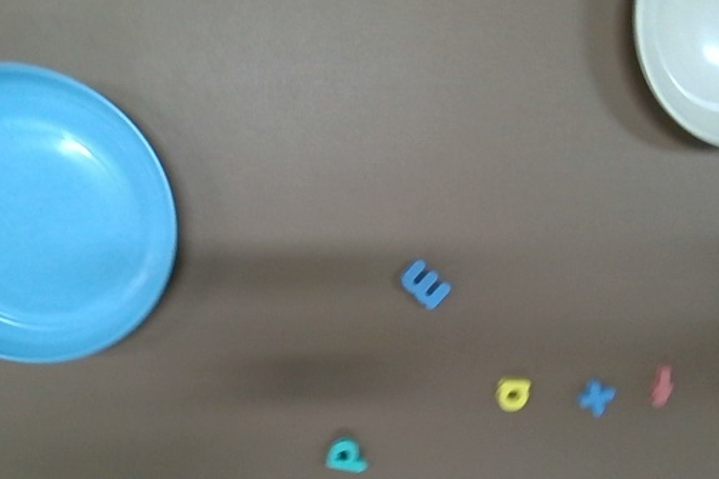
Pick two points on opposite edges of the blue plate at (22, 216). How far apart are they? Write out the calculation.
Physical span ≈ 19.8 cm
Opposite edges: (22, 65), (22, 361)
Span in the image = 361 - 65 = 296 px
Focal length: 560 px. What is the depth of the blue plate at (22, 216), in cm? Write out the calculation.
Distance = focal length * physical span / span in the image = 560 * 19.8 / 296 = 37.5 cm
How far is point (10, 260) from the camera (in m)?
0.387
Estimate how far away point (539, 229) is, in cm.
43.0
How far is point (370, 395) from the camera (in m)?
0.448
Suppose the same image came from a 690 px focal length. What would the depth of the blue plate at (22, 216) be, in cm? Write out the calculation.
Distance = focal length * physical span / span in the image = 690 * 19.8 / 296 = 46.2 cm
